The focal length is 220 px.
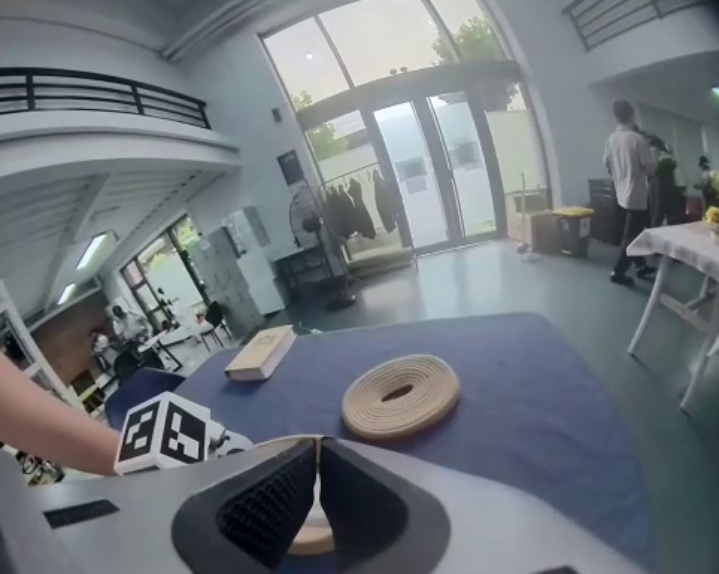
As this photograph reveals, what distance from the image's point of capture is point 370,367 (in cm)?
51.3

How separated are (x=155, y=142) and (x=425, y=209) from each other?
3529 millimetres

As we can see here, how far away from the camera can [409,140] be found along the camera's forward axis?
10.181 feet

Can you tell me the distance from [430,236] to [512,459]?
362.1 centimetres

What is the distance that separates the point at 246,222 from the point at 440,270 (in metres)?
2.778

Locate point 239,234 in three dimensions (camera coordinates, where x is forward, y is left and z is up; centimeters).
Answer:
(305.8, 175.5, 83.2)

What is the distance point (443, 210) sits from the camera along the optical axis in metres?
3.426

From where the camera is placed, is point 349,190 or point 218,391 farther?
point 349,190

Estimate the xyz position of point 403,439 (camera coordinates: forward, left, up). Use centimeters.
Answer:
(31.8, -8.0, -24.5)

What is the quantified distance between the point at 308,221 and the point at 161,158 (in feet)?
5.610

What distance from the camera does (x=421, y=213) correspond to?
3.474 meters

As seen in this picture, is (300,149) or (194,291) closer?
(300,149)

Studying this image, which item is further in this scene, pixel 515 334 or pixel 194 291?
pixel 194 291

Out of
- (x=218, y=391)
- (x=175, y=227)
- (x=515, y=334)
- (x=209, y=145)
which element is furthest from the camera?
(x=175, y=227)

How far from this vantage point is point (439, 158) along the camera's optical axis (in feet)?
10.359

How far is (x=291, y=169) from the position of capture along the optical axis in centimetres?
303.2

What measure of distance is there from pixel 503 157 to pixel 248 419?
4238 mm

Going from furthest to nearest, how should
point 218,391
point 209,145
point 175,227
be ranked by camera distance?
1. point 175,227
2. point 209,145
3. point 218,391

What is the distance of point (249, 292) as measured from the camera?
3.293 m

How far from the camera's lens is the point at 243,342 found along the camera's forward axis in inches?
122.17

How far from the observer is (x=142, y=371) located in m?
0.704

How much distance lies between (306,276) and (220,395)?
9.953 feet

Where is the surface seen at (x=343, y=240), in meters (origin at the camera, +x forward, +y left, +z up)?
(3.217, 0.214, 0.663)
